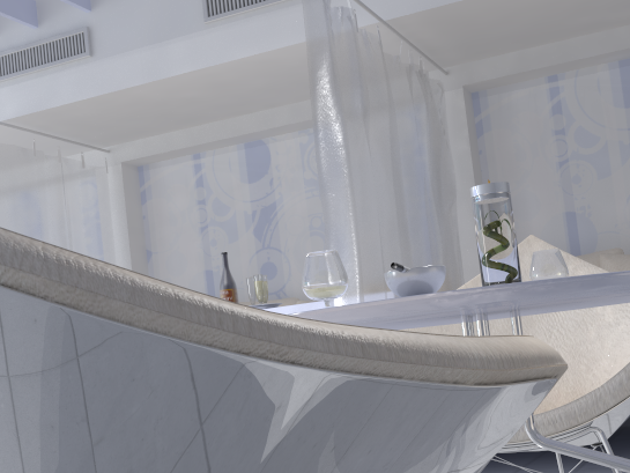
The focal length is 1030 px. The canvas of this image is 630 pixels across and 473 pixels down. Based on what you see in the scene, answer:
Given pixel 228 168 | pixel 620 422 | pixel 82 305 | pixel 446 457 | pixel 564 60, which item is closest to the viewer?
pixel 82 305

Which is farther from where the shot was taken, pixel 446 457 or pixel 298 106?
pixel 298 106

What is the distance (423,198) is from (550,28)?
3.83 feet

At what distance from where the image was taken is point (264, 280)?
496 centimetres

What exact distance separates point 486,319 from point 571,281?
1.48 ft

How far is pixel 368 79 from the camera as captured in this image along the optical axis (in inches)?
174

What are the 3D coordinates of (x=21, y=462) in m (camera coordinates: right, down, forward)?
(-0.23, 0.18, 0.79)

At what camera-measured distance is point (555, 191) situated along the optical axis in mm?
5656

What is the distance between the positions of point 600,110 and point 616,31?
0.42 metres

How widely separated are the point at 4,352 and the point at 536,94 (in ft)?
17.3

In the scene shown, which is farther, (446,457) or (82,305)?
(446,457)

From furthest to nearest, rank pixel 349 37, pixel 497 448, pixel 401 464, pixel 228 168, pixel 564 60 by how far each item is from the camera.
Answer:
pixel 228 168
pixel 564 60
pixel 349 37
pixel 497 448
pixel 401 464

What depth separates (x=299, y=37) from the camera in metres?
4.97

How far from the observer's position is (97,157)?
6.56 m

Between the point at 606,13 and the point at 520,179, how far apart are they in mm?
1001

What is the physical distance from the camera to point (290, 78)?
5533 millimetres

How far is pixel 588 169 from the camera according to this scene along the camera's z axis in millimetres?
5603

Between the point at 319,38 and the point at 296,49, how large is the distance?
1189 millimetres

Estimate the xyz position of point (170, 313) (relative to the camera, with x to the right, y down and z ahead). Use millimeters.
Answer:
(-103, 55, 728)

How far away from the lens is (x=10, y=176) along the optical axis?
556 cm

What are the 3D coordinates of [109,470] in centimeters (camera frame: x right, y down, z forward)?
(-16, 18, 78)

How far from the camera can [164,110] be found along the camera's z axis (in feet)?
19.2
